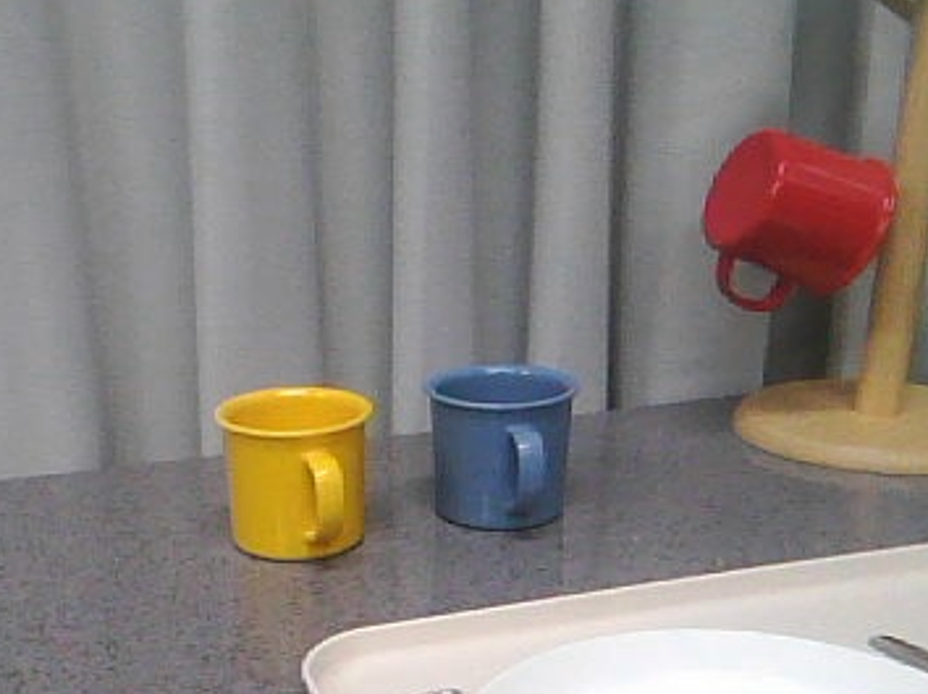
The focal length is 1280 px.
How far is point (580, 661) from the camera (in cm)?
48.2
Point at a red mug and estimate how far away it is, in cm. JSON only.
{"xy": [800, 208], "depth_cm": 68.0}
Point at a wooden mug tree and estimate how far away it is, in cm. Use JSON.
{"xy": [876, 422], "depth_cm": 75.7}
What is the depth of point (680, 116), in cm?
80.7
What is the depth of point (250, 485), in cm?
63.2
